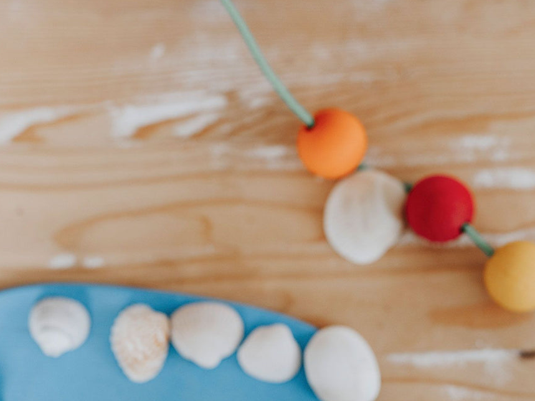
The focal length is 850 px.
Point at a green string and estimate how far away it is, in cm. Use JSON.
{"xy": [238, 23], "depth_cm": 35.2}
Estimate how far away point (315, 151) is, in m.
0.381
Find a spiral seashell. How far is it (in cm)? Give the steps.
Position in the image: (140, 342)
Endpoints: (140, 303), (141, 383)
Span in pixels = √((141 - 140)² + (383 - 303)²) = 80 px
Physical span ≈ 3.5 cm
Distance from the camera = focal length · physical span / span in pixels = 850 · 3.5 / 80 = 37.2 cm
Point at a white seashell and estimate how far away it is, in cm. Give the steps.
Position in the image: (365, 215)
Endpoints: (347, 259), (382, 172)
Span in pixels = √((382 - 347)² + (259 - 172)²) = 94 px
Physical span ≈ 4.3 cm
Distance from the camera = focal length · physical span / span in pixels = 850 · 4.3 / 94 = 38.9 cm
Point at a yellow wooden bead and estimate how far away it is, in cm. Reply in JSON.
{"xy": [519, 276], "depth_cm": 36.3}
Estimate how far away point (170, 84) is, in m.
0.413
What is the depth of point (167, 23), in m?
0.422
